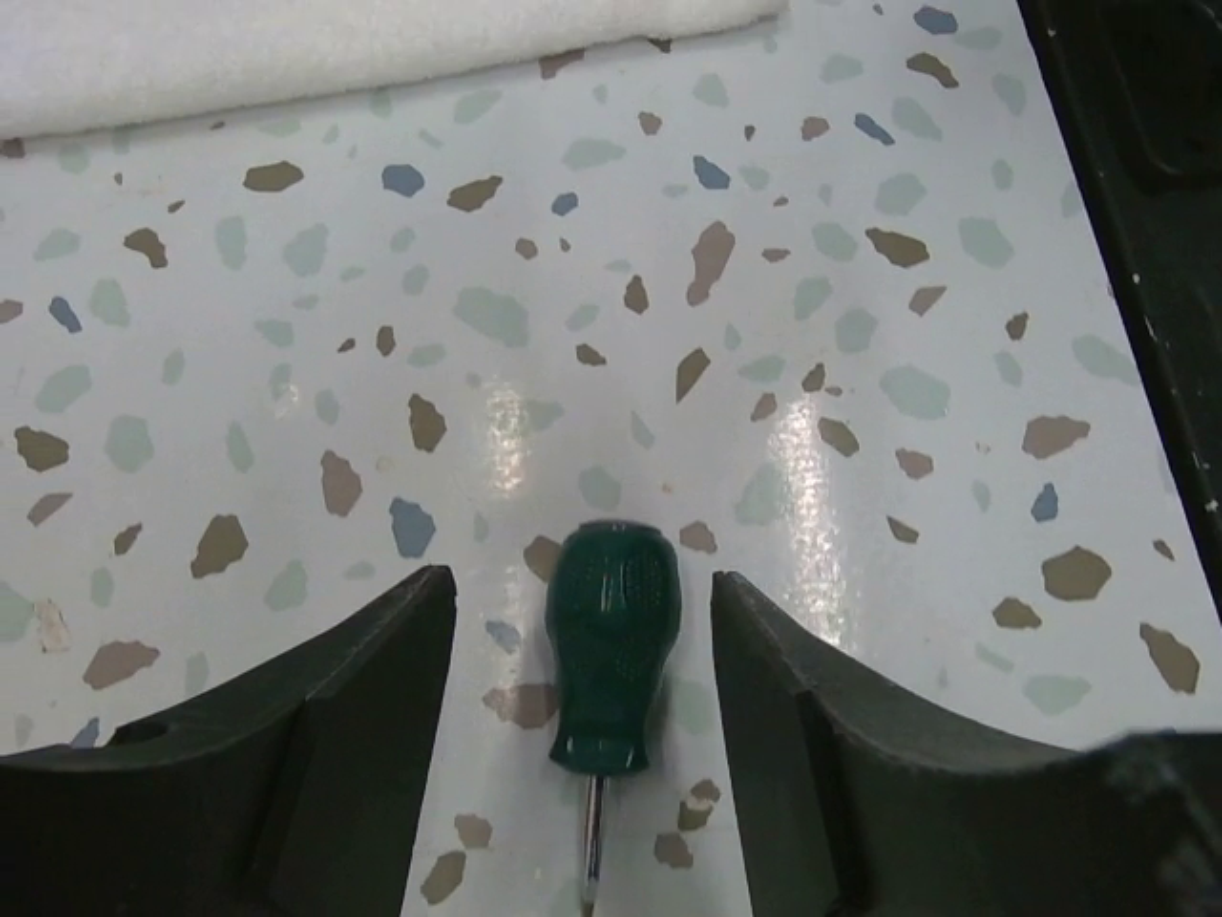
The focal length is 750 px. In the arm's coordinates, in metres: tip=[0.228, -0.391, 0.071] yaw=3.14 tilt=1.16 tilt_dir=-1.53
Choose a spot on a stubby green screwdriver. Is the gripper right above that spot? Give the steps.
Stubby green screwdriver: pixel (611, 627)
Going straight down, the gripper lands at: (599, 607)
Error right in the image ≈ 0.003 m
Error up in the image ≈ -0.004 m
Image right, in the arm's axes = (cos(yaw), sin(yaw)) = (cos(3.14), sin(3.14)) = (-1.000, 0.002)
Image up, in the arm's axes = (-sin(yaw), cos(yaw)) = (-0.002, -1.000)
Move = error right * image right + error up * image up = 0.003 * (-1.000, 0.002) + (-0.004) * (-0.002, -1.000) = (-0.003, 0.004) m
Target = tip + move = (0.228, -0.391) + (-0.003, 0.004) = (0.225, -0.387) m
Length of the move = sqrt((-0.003)^2 + 0.004^2) = 0.005 m
Lined up (within 0.02 m)? 0.005 < 0.02, so yes
